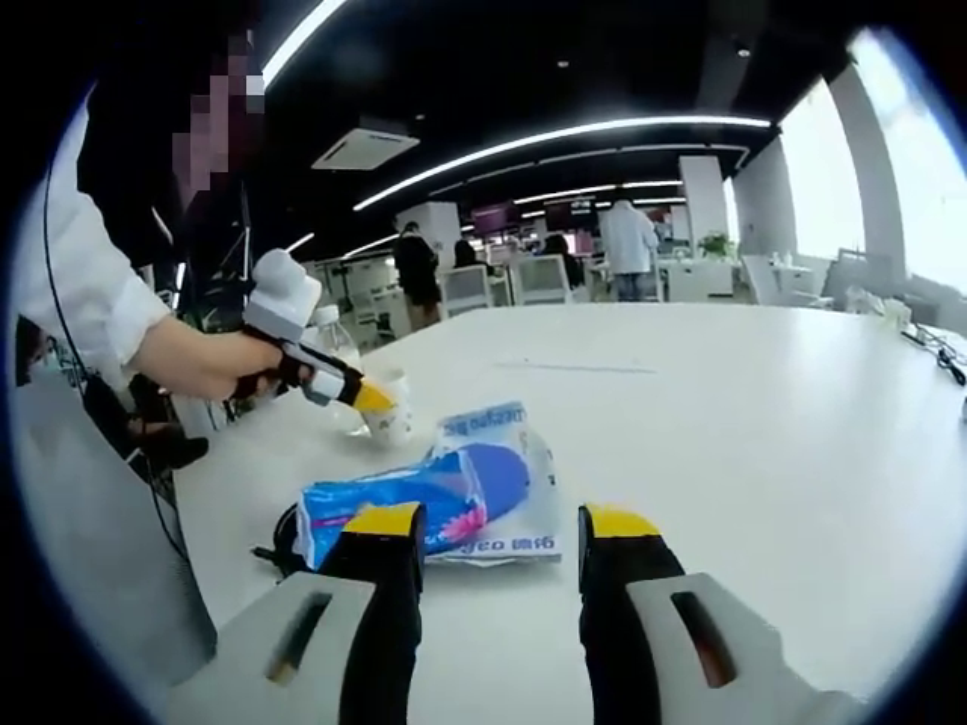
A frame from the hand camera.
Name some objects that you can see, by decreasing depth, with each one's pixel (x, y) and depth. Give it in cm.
1. white office chair: [464, 289]; 293.0 cm
2. white office chair: [535, 280]; 262.3 cm
3. green potted plant: [718, 245]; 252.1 cm
4. clear plastic bottle: [330, 337]; 37.1 cm
5. white paper cup: [395, 426]; 34.6 cm
6. blue plastic package: [461, 490]; 23.1 cm
7. white printed plastic bag: [529, 530]; 21.4 cm

